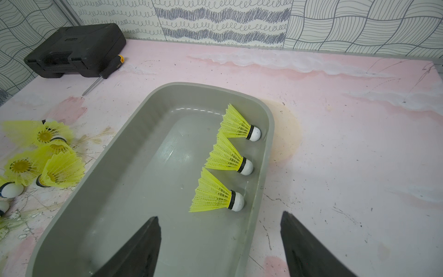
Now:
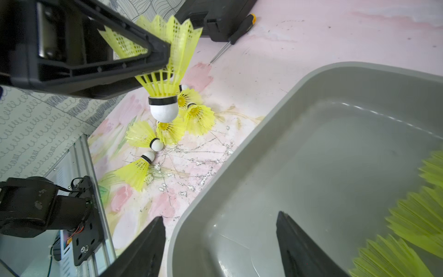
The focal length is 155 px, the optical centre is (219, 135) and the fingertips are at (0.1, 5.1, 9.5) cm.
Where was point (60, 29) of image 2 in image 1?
out of view
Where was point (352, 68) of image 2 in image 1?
[175, 85]
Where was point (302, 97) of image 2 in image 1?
[153, 107]
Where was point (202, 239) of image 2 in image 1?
[79, 251]
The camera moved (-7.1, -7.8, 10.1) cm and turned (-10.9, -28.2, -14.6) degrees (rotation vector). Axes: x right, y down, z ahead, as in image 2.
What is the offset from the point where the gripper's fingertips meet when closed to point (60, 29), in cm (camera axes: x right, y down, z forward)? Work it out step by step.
Same point in image 1: out of view, so can't triangulate
Depth by eye ≈ 9.8 cm
Right of the camera ≈ -10.1 cm
Down from the camera ≈ -6.3 cm
Offset = (right, down, depth) - fingertips = (-10.1, -6.3, 9.8) - (0.1, 5.1, 9.5) = (-10.2, -11.4, 0.3) cm
Would closing now pinch that exact spot? no
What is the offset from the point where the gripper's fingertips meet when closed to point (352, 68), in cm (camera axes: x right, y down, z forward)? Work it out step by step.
Same point in image 1: (175, 85)
Lens distortion: small
Without the rotation = (175, 85) rotated by (10.9, 28.2, 14.6) degrees = (272, 49)
Parallax in x = 272 - 352 = -80 px
Pixels from centre = 272 - 219 = 53 px
Depth = (focal length · move right - pixels from centre · move ahead) / parallax = (155 · (-7.1) - 53 · 10.1) / (-80) = (-1100.5 - 535.3) / (-80) = -1635.8 / (-80) = 20.4 cm
Right of the camera ≈ 17.6 cm
Down from the camera ≈ -8.3 cm
Offset = (right, down, depth) - fingertips = (17.6, -8.3, 20.4) - (0.1, 5.1, 9.5) = (17.5, -13.4, 10.9) cm
Would closing now pinch that exact spot? no
